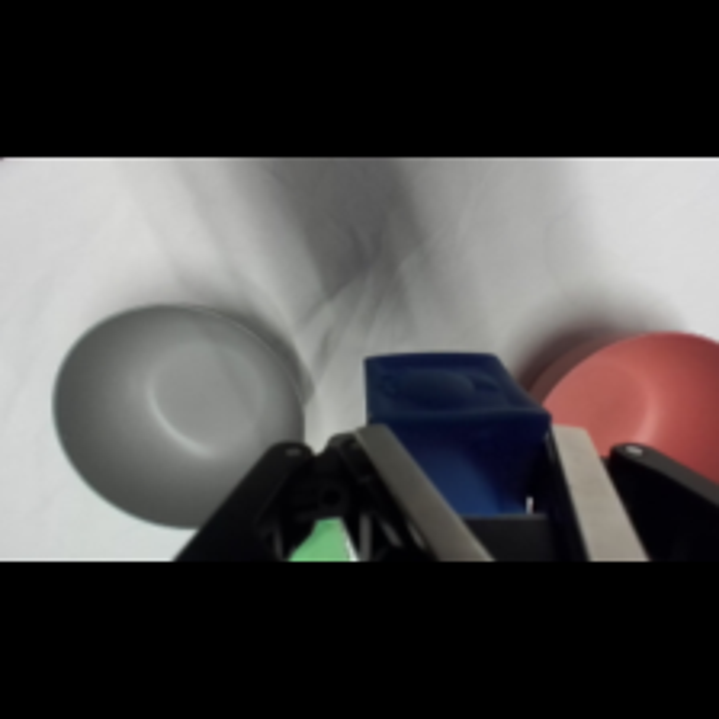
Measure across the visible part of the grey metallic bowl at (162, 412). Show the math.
Real size: about 16.1 cm
Opposite edges: (88, 478), (253, 335)
Size in pixels = sqrt((253 - 88)^2 + (478 - 335)^2) = 218 px
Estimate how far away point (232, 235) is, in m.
0.299
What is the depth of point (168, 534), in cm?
37.4
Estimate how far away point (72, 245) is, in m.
0.299
